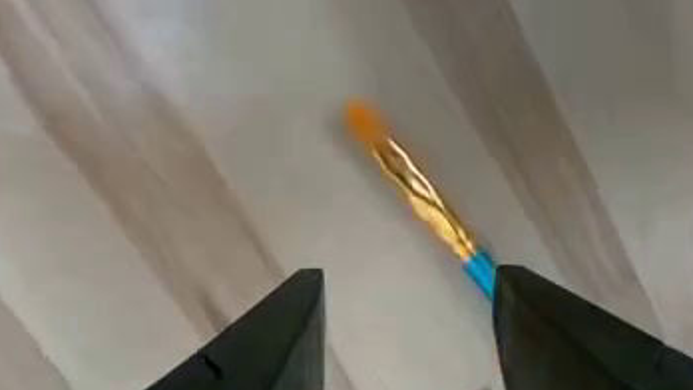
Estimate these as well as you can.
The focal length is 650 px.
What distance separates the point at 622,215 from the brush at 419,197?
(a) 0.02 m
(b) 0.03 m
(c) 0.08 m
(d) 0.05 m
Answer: (d)
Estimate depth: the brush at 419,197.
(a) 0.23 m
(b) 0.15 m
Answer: (b)
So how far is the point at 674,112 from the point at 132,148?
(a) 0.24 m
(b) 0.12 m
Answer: (b)
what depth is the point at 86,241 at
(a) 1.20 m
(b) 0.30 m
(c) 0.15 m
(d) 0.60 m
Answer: (c)
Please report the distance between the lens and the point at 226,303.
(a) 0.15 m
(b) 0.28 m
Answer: (a)
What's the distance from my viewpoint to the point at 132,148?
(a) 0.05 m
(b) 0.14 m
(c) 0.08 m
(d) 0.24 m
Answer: (b)
